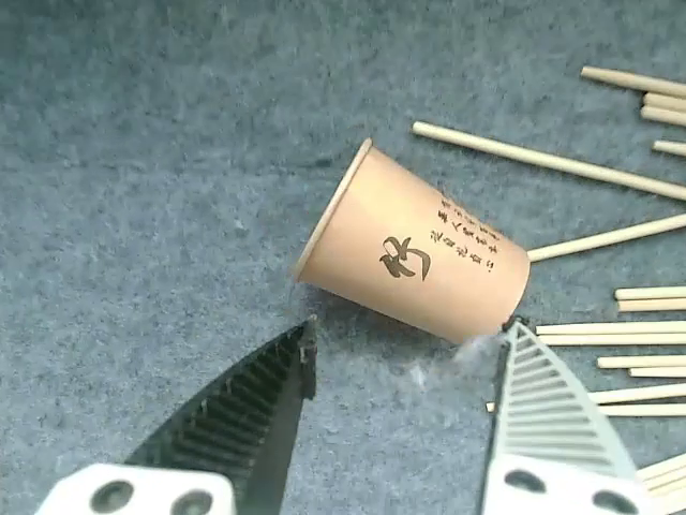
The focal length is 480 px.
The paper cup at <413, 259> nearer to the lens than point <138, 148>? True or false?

true

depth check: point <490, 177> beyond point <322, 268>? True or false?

true

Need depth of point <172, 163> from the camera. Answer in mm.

282 millimetres

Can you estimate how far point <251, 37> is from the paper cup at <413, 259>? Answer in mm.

161 millimetres

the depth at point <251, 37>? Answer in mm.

266 millimetres

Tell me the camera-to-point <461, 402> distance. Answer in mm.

266 millimetres

